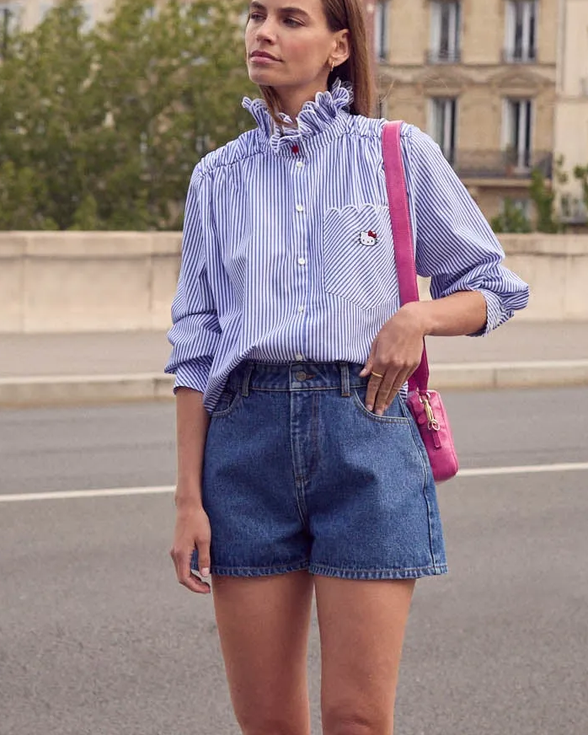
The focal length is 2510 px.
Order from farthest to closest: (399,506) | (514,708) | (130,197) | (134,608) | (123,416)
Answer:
(130,197), (123,416), (134,608), (514,708), (399,506)

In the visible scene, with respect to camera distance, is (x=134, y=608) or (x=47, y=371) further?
(x=47, y=371)

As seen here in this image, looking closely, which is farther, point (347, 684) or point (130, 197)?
point (130, 197)

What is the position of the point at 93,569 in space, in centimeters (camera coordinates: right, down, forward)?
(-81, 81, 1008)

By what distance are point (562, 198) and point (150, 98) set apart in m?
24.7

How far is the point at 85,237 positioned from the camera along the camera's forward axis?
82.3 feet

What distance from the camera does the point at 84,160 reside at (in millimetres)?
56386

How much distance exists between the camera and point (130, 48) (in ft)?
192

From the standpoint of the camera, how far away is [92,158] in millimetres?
56512

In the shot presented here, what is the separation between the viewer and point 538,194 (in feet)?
245

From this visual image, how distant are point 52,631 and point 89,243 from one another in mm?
16636

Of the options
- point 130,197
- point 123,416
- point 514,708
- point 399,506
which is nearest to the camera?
point 399,506

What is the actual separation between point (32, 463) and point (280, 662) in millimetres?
10054

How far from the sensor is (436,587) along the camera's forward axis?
9.74m

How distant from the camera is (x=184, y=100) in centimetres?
5827

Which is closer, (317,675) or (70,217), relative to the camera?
(317,675)

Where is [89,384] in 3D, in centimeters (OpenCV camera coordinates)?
(-157, 13, 1924)

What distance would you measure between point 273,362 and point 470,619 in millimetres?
5008

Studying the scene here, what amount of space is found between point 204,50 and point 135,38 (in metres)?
1.65

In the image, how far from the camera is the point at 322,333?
4.13 metres

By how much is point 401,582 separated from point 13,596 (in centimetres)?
531

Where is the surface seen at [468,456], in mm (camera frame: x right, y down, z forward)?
(1065, 541, 15246)

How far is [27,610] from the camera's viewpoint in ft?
29.5
